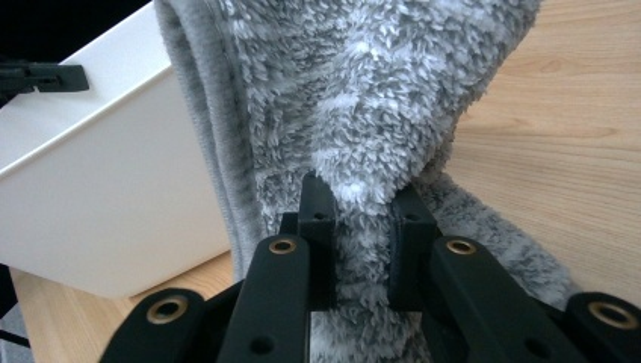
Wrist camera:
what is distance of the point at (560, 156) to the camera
Approx. 20.0 centimeters
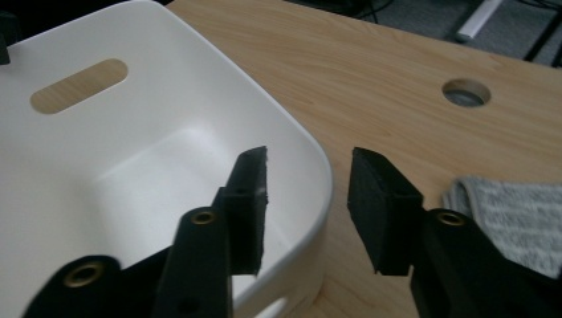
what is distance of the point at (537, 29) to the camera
Approx. 128.0 centimeters
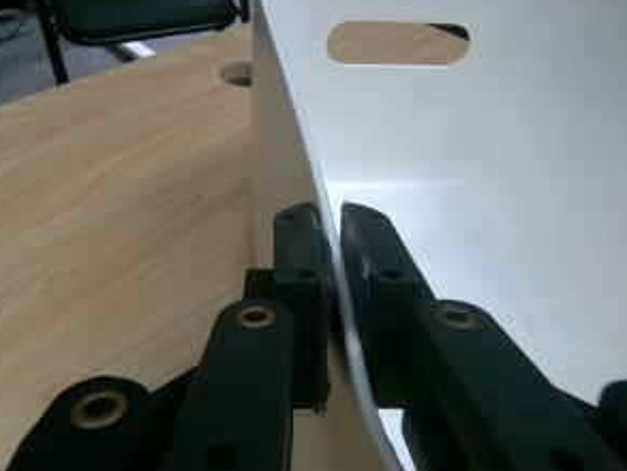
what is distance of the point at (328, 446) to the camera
Approx. 9.0 centimeters
